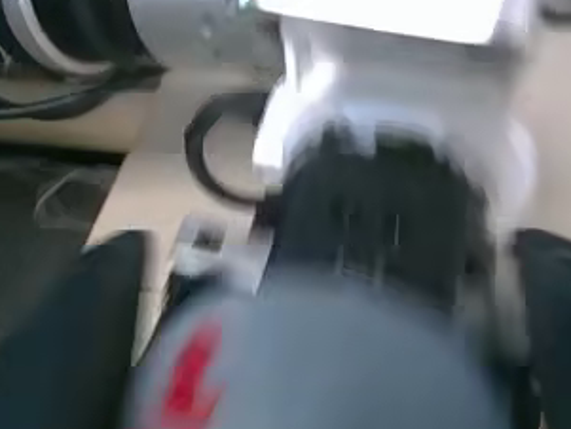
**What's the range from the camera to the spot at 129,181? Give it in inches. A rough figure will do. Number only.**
16

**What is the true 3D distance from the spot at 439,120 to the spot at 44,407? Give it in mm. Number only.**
124

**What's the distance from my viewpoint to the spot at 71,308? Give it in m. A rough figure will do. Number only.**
0.10

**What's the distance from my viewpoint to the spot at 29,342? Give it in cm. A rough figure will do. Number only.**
9

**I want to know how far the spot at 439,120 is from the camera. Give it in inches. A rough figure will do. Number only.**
7

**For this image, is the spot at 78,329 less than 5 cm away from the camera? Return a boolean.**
False

